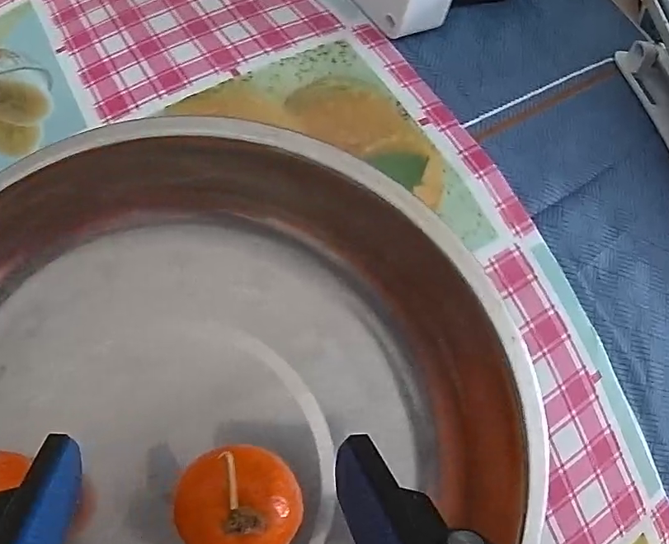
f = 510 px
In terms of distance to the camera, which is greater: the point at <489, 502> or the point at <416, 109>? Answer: The point at <416, 109>
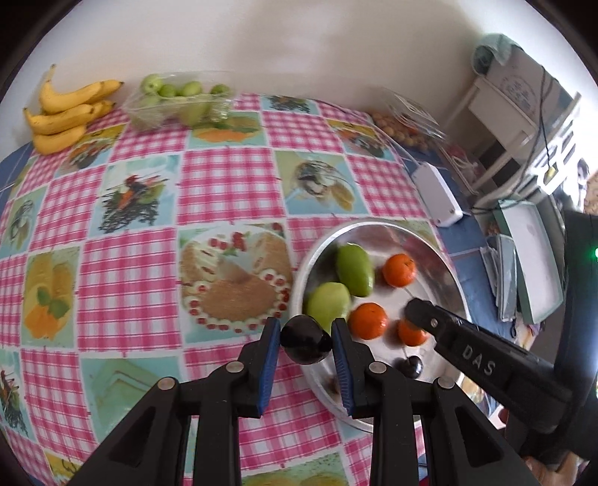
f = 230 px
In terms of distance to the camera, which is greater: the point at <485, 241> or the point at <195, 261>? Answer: The point at <485, 241>
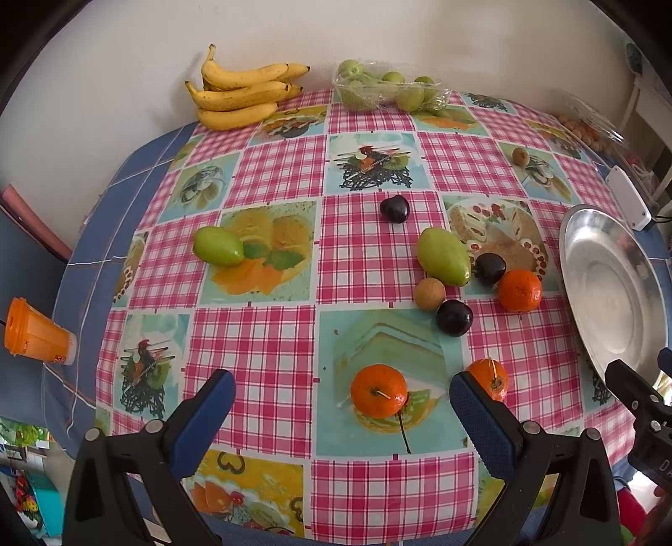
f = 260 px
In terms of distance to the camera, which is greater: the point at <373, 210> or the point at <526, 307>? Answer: The point at <373, 210>
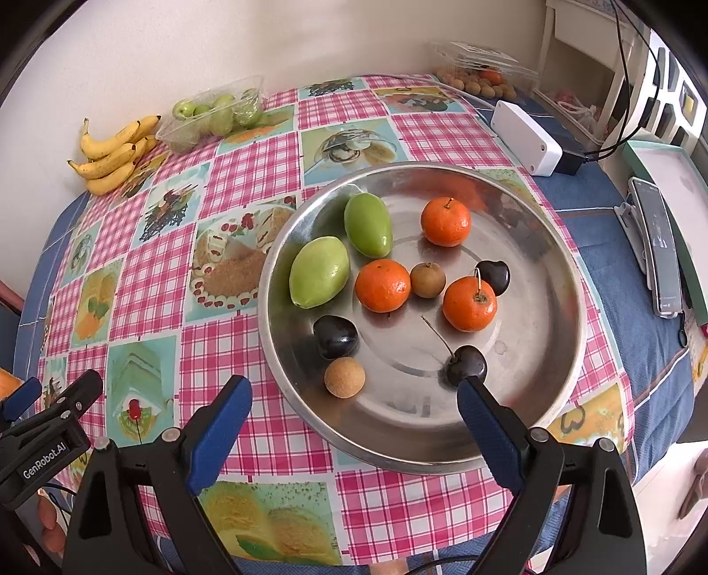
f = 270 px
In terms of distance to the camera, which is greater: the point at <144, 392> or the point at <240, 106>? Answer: The point at <240, 106>
